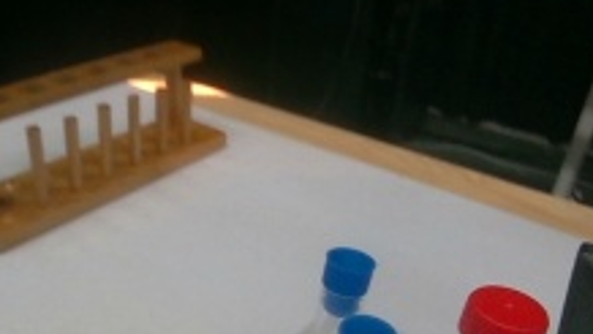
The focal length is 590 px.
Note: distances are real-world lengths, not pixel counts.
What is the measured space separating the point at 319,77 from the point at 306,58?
0.210ft

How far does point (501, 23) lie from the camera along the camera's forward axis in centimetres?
220.5

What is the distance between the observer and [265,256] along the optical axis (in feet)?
1.31

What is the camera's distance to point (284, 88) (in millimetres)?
1748

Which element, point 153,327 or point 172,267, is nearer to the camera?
point 153,327

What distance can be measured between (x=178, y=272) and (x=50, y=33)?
1.11 meters

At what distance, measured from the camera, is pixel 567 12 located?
2112mm

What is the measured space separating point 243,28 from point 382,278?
1.42 meters

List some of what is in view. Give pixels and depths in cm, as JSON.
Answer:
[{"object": "red-capped tube", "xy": [501, 324], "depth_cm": 16.1}]

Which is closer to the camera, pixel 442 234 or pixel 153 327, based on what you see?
pixel 153 327

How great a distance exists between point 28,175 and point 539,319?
1.266 feet

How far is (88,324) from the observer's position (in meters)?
0.32

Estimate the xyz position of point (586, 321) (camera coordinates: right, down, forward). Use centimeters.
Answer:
(3.9, 2.1, 8.6)

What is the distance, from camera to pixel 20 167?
47.6 cm

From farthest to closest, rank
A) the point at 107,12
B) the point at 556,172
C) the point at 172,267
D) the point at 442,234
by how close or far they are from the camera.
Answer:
the point at 556,172
the point at 107,12
the point at 442,234
the point at 172,267

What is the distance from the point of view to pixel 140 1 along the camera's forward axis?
155.8cm

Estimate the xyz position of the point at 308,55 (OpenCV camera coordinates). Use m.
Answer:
(0.025, -0.300, 1.679)

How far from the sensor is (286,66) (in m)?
1.72
